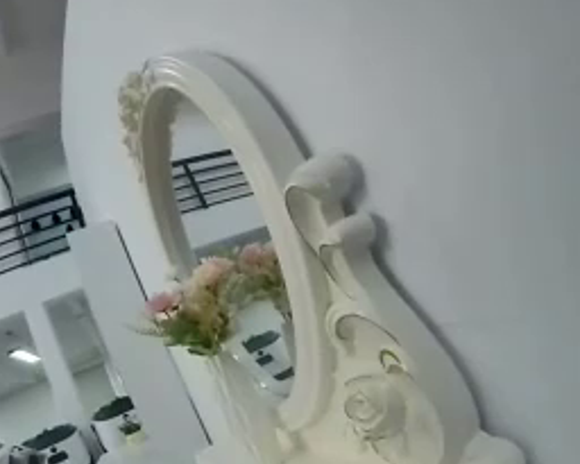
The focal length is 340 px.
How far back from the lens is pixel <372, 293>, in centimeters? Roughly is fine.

30 cm

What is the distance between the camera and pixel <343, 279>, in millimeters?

315 mm

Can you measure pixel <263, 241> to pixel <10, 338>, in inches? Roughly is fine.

162 in

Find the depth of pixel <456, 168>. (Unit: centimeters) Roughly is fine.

25 cm

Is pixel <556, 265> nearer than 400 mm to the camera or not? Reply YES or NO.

YES

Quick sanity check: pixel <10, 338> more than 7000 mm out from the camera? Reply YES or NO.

NO

